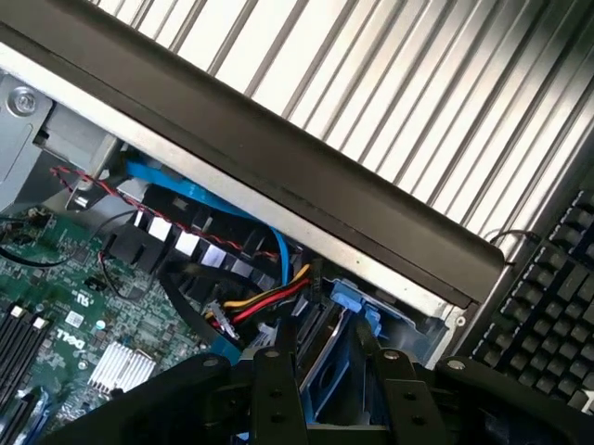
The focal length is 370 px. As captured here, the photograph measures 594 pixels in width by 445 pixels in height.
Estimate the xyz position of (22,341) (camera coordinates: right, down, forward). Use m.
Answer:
(-0.246, 0.103, 0.324)

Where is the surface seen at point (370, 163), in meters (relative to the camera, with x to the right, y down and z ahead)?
(0.072, -0.061, 0.353)

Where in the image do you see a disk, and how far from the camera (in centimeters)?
[351, 302], 19.1 centimeters

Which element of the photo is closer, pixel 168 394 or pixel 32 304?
pixel 168 394

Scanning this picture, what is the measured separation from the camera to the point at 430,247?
18.2 centimetres

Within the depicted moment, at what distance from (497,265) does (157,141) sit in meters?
0.18

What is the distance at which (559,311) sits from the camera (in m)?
0.33

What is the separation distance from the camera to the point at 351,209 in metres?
0.18

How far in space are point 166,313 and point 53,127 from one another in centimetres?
17.8

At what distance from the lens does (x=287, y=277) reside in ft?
0.79

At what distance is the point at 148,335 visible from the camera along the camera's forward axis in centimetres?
33.2

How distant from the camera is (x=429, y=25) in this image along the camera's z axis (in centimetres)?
34.4

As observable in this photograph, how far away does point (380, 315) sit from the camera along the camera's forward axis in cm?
22.9

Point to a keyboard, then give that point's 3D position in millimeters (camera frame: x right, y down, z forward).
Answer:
(548,306), at (229, 73, 329)

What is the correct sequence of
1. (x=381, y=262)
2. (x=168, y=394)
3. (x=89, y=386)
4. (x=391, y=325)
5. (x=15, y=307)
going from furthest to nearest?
(x=89, y=386), (x=15, y=307), (x=391, y=325), (x=381, y=262), (x=168, y=394)

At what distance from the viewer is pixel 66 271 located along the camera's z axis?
1.063ft

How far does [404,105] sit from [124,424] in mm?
347

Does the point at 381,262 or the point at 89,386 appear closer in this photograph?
the point at 381,262

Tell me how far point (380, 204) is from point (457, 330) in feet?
0.25
